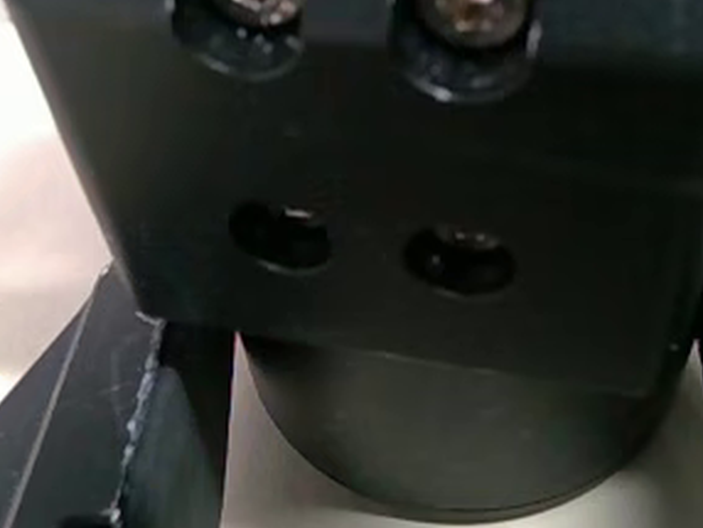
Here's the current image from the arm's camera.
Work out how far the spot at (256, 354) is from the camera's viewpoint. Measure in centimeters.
7.9 cm
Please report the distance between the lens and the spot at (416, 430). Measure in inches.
3.0 in
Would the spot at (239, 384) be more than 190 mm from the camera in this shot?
No
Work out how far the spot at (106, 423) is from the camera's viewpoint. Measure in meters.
0.065 m
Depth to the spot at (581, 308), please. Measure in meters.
0.056 m
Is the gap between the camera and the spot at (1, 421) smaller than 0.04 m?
No
